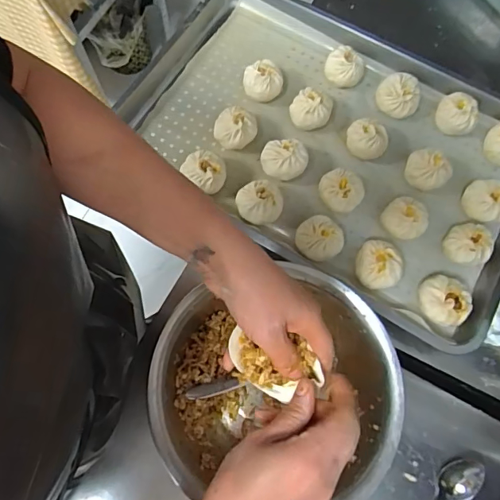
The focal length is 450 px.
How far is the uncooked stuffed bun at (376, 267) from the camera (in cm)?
60.0
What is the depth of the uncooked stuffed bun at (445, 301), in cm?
57.7
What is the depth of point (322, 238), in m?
0.587
